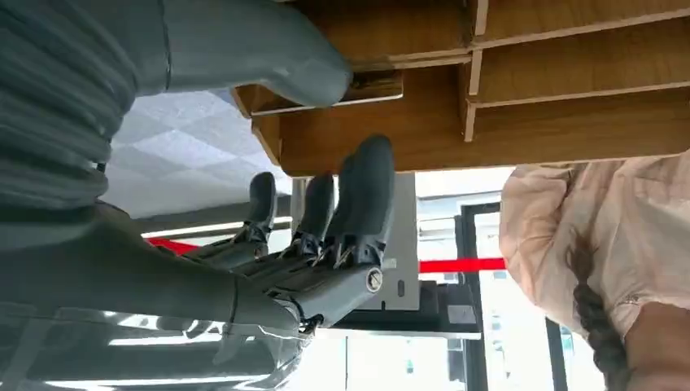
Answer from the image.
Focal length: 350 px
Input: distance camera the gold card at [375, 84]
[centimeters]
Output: Seen from the camera, the gold card at [375, 84] lies at a depth of 14.1 cm.
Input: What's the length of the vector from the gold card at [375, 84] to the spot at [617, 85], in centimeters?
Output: In the real scene, the gold card at [375, 84] and the spot at [617, 85] are separated by 9.6 cm, point to point.
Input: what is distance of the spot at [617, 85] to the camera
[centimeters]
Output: The range from the camera to the spot at [617, 85] is 13.8 cm.
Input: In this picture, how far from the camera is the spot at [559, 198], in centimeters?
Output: The depth of the spot at [559, 198] is 75.5 cm.
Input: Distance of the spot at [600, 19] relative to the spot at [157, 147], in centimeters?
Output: In the real scene, the spot at [157, 147] and the spot at [600, 19] are separated by 287.2 cm, point to point.
